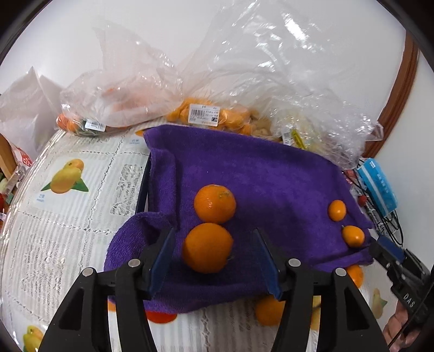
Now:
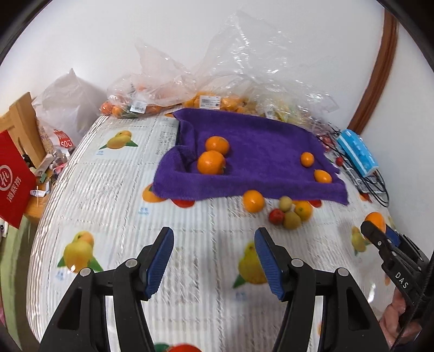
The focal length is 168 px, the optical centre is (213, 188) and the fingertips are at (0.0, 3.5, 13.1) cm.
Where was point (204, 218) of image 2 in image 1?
[193, 338]
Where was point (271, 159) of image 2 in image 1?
[292, 214]
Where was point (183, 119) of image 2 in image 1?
[157, 148]
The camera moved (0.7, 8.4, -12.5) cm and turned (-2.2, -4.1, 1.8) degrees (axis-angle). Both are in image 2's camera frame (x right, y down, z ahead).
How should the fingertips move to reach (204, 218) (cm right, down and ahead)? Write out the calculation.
Same point in image 1: (193, 338)
Lens distortion: too large to triangulate
Depth ≈ 22.9 cm
Right of the camera ≈ -1.4 cm
Down from the camera ≈ 4.2 cm
From the fingertips = (right, down, depth) − fingertips = (-1.4, 4.2, 22.9) − (0.0, 3.5, 13.1) = (-1.4, 0.7, 9.8) cm
Between the fingers? no
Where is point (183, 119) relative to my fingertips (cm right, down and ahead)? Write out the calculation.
Same point in image 1: (157, 148)
Lens distortion: too large to triangulate
Depth ≈ 31.6 cm
Right of the camera ≈ -6.2 cm
Down from the camera ≈ -13.9 cm
From the fingertips = (right, down, depth) − fingertips = (-6.2, -13.9, 31.6) − (0.0, 3.5, 13.1) = (-6.2, -17.4, 18.5) cm
Between the fingers? no
